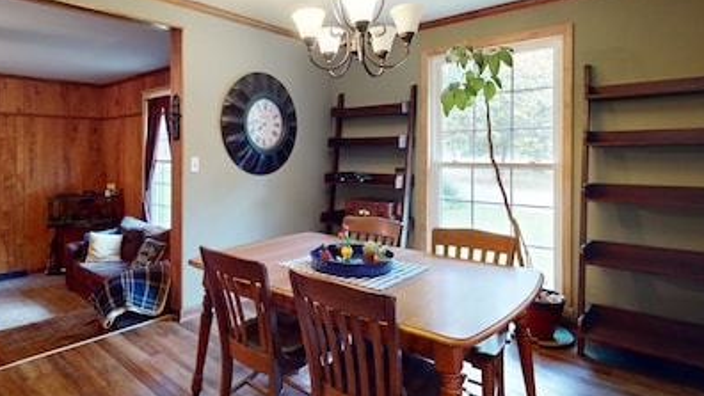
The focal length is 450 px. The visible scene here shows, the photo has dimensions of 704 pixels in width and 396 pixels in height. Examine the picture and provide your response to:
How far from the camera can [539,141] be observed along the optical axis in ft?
11.4

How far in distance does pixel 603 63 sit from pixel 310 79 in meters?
2.32

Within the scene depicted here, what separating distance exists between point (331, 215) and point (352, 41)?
224cm

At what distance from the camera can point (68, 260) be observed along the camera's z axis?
4.94 m

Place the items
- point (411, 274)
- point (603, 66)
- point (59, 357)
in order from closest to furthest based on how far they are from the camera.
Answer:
point (411, 274), point (59, 357), point (603, 66)

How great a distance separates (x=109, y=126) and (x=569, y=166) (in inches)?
226

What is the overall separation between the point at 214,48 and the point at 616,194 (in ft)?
9.56

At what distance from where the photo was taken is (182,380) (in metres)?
2.49

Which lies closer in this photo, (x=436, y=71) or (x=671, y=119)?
(x=671, y=119)

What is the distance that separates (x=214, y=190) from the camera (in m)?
3.45

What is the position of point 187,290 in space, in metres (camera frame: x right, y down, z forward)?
(-1.24, 0.68, 3.33)

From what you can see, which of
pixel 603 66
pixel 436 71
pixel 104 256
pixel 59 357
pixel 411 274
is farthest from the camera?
pixel 104 256

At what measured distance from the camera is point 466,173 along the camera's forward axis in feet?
12.5

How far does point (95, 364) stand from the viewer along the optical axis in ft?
8.44

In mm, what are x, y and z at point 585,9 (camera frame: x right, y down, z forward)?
(1565, -1299, 3222)

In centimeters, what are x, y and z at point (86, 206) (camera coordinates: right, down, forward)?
(-371, 13, 592)

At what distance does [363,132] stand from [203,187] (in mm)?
1702

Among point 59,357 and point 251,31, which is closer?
point 59,357

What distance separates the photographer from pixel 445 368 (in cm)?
148

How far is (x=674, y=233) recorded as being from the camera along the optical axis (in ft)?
10.1

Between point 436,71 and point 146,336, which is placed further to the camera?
point 436,71

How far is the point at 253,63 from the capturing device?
12.0 feet

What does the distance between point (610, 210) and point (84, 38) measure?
438cm
